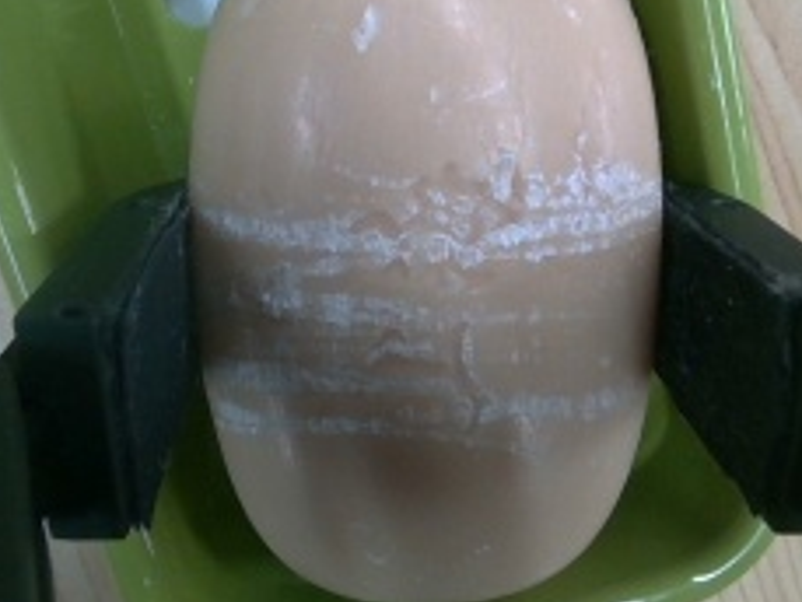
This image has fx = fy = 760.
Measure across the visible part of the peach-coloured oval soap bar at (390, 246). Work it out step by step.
True span: about 4.8 cm
Edges: (194, 246), (656, 246)
Apparent span = 656 - 194 = 462 px
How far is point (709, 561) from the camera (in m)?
0.106
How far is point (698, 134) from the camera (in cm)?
10.0
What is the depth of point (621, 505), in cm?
11.9
